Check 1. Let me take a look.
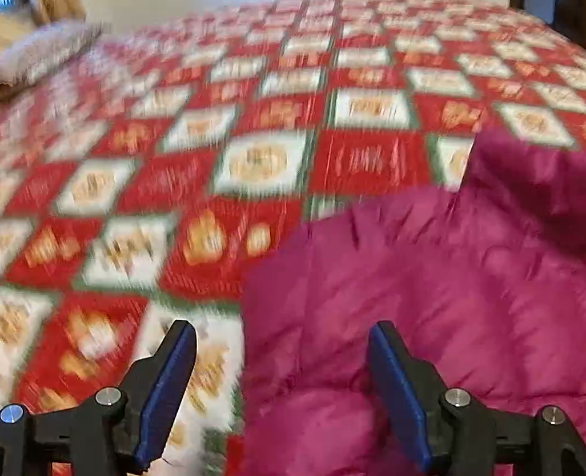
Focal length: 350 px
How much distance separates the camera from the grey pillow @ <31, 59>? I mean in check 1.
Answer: 78 centimeters.
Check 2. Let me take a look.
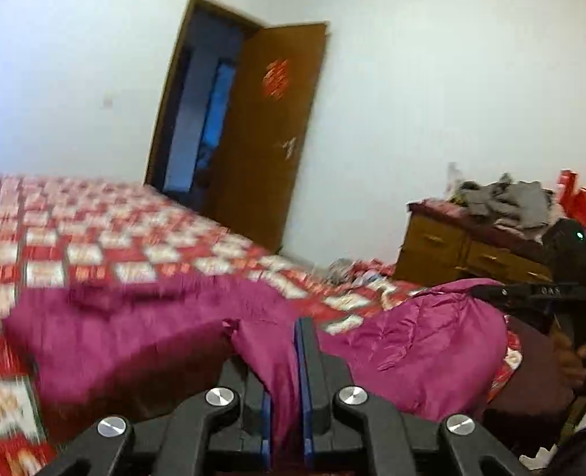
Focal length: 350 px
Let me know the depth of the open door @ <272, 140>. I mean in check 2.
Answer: 273 centimeters.
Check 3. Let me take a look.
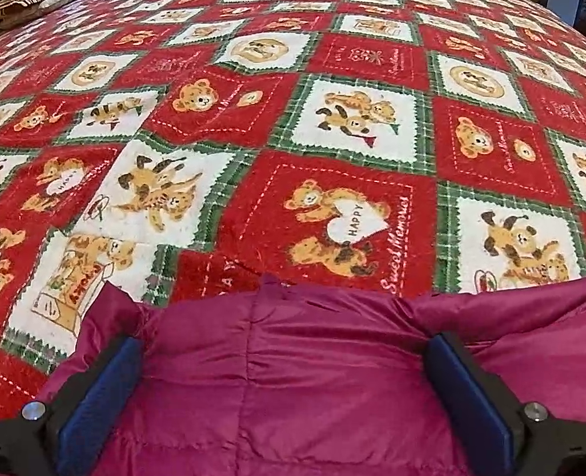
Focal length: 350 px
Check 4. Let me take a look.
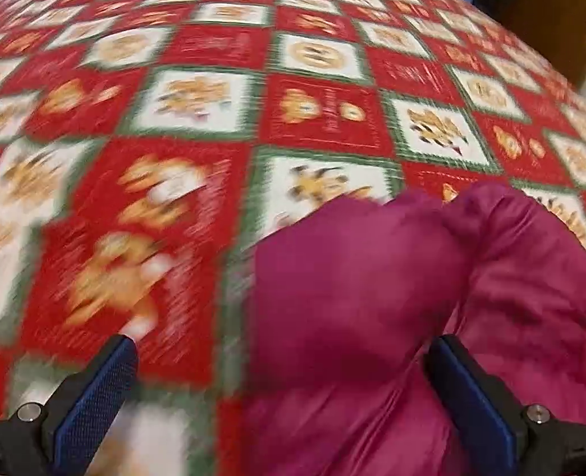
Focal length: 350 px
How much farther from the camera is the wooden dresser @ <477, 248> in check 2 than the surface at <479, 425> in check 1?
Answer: 127 centimeters.
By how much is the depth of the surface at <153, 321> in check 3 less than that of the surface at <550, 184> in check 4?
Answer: 12 centimeters.
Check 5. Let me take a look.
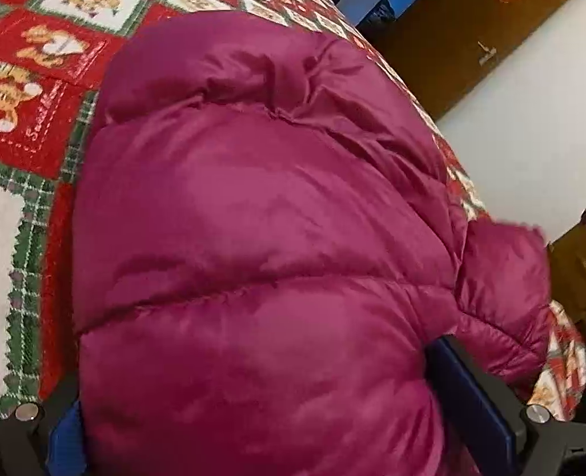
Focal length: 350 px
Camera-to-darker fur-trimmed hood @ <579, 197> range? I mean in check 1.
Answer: 16 centimeters.
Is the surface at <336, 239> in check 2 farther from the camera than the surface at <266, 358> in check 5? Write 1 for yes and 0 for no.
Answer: 1
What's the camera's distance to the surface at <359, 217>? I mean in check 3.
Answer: 15 centimeters.
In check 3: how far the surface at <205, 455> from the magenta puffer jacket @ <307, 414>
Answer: 3 centimeters.
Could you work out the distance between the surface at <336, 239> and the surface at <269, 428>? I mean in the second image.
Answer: 236 centimeters.
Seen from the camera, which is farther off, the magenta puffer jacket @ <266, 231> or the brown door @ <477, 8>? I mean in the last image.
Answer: The brown door.
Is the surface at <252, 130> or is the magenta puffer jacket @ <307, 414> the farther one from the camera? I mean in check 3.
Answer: The surface at <252, 130>.
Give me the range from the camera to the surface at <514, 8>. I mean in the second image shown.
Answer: 142 centimeters.
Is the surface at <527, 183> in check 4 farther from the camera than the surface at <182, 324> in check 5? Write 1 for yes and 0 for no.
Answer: 1
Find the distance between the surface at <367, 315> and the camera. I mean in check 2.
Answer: 66 centimeters.
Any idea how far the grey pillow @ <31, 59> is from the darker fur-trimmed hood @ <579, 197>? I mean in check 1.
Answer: 131 centimeters.
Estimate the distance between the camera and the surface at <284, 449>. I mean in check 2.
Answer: 8 centimeters.
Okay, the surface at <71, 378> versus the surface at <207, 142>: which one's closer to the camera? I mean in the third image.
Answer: The surface at <71, 378>.
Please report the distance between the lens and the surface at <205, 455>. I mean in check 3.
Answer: 8 centimeters.
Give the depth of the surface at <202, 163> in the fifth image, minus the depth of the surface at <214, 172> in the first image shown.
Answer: -22 centimeters.
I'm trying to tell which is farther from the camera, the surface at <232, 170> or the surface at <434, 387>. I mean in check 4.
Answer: The surface at <232, 170>.
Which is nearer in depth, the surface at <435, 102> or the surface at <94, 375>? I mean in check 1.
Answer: The surface at <94, 375>.
